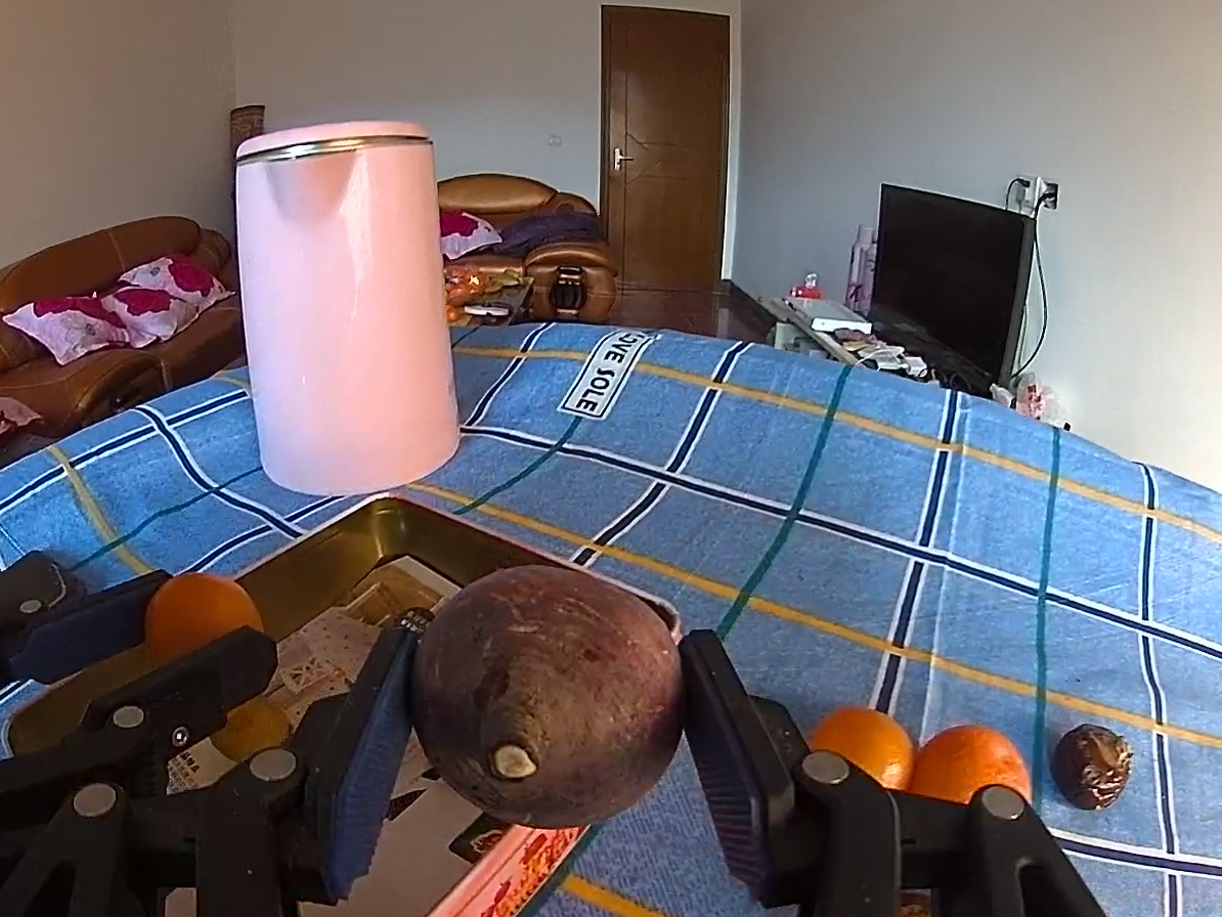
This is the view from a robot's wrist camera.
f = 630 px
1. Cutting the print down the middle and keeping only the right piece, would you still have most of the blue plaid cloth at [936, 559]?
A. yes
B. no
A.
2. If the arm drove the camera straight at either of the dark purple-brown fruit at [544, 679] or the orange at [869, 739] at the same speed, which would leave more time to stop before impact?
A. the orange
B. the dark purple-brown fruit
A.
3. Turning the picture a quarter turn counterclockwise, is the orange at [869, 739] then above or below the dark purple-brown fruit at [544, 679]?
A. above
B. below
A.
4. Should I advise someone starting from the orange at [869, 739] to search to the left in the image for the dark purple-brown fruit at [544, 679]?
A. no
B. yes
B.
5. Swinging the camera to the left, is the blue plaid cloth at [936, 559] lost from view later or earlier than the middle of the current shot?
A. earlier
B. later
A.
